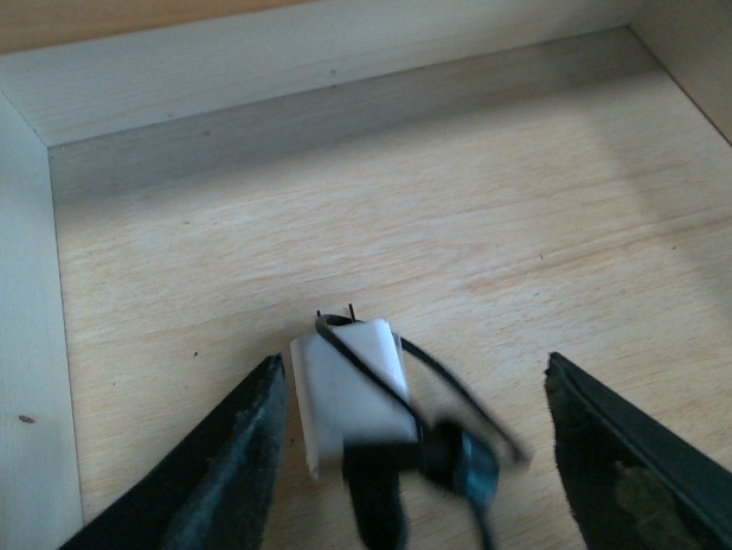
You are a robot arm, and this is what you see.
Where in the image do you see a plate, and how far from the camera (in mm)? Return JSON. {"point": null, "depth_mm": null}
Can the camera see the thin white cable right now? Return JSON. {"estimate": false}
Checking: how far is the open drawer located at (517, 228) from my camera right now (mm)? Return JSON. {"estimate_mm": 236}
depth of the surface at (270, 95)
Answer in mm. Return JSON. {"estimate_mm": 259}
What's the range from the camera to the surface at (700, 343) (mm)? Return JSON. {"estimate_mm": 209}
